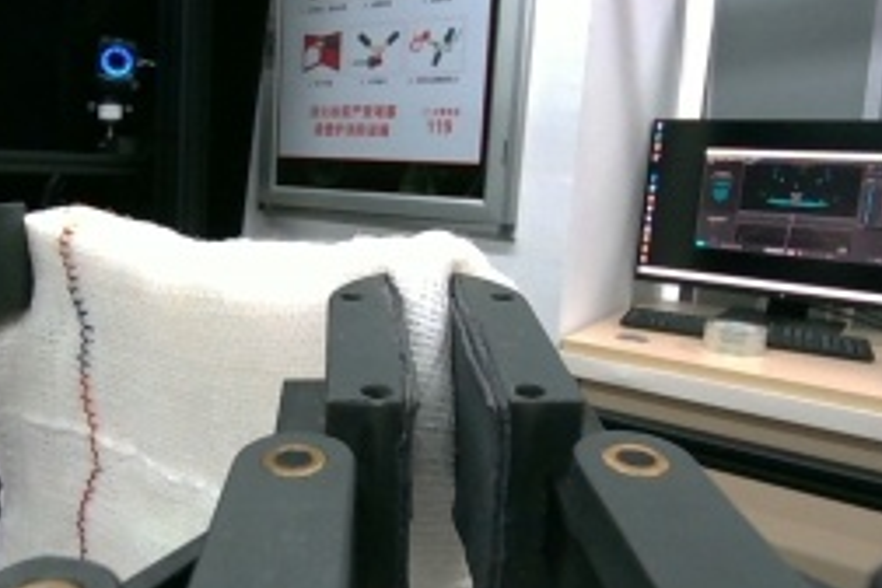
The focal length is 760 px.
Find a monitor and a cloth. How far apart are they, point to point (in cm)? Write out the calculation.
Monitor: pixel (803, 211), depth ~ 150.1 cm
Cloth: pixel (162, 334), depth ~ 15.5 cm
Gap across the image ~ 94.2 cm
Depth gap = 150.1 - 15.5 = 134.6 cm
Straight-line distance = sqrt(gap across the image**2 + depth gap**2) = sqrt(94.2**2 + 134.6**2) = 164.3 cm
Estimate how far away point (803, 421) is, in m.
1.157
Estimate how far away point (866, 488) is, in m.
0.863
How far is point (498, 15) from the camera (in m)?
1.391
